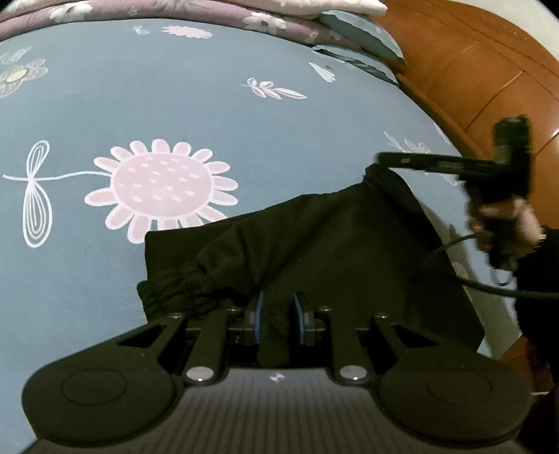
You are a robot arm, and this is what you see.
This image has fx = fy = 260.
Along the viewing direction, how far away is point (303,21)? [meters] 0.74
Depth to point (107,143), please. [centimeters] 22
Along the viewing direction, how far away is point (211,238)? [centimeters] 19
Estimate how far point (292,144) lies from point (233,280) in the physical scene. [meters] 0.22
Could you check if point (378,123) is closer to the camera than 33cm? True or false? false
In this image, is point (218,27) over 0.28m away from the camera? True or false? true
